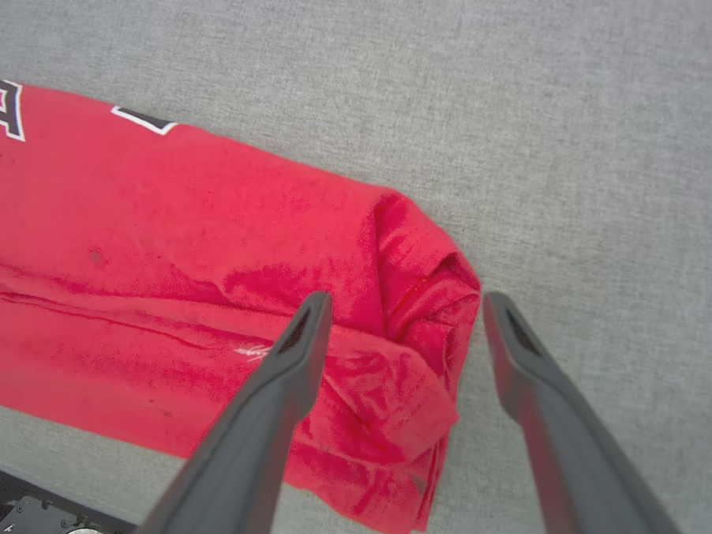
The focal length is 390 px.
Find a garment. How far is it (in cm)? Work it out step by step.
Pixel: (121, 243)
Opposite edges: (117, 438), (212, 135)
Span in the image = √((212 - 117)² + (438 - 135)²) = 318 px
Real span ≈ 14.1 cm
Depth = focal length × real span / span in the image = 390 × 14.1 / 318 = 17.3 cm
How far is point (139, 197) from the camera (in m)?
0.16
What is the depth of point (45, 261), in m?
0.17
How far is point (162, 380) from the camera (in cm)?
16.1
